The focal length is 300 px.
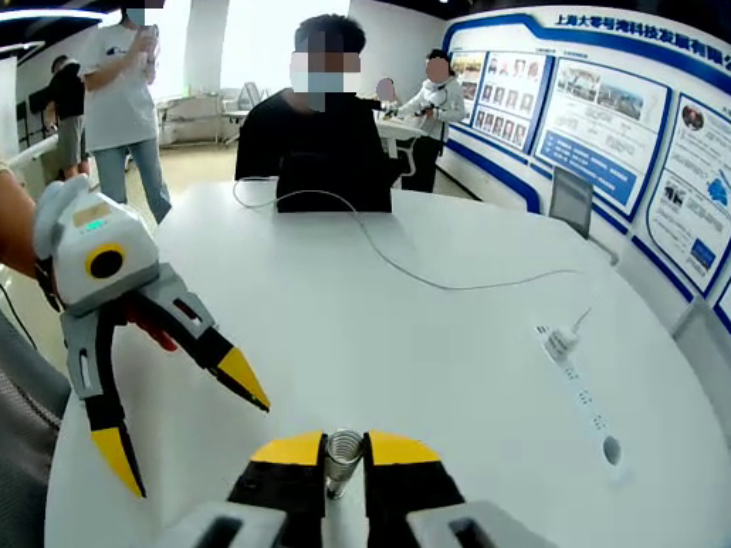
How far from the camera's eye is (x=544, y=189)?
219.2 centimetres

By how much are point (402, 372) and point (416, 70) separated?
15.183ft

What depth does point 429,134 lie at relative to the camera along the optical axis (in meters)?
2.11

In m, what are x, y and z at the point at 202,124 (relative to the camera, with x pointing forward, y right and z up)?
(3.470, -2.299, 2.213)

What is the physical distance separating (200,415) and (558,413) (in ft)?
1.23

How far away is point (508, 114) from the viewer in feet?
8.15

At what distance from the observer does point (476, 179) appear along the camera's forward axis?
3.16 metres

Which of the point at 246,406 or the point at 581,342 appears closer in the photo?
the point at 246,406

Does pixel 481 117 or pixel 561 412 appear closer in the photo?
pixel 561 412

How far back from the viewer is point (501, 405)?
27.1 cm

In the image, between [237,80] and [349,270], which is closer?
[349,270]

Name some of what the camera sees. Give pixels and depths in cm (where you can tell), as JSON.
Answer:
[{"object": "spring", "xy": [341, 446]}, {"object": "seated person", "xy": [320, 127], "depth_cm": 78.1}]

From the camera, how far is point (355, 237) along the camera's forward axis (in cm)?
49.3

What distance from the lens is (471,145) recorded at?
3176mm

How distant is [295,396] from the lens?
245 mm

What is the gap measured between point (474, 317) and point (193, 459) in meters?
0.36

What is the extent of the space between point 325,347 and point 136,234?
0.21 metres

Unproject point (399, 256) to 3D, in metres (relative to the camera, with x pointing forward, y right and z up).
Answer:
(0.470, 0.054, 0.028)
